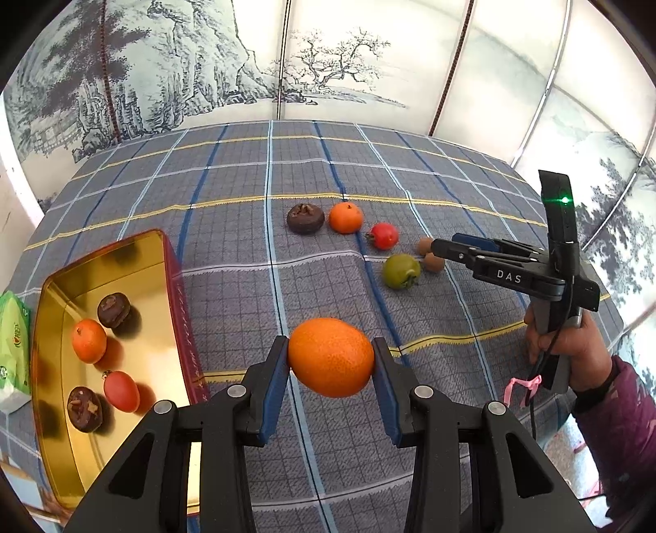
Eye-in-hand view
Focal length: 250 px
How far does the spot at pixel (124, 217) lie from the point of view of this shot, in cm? Roughly 26.5cm.
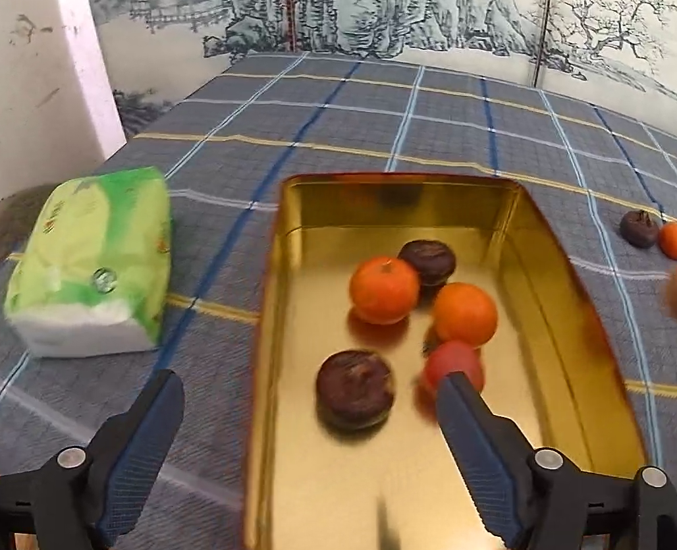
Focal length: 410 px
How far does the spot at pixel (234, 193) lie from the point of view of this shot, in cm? Roughly 34.1cm.
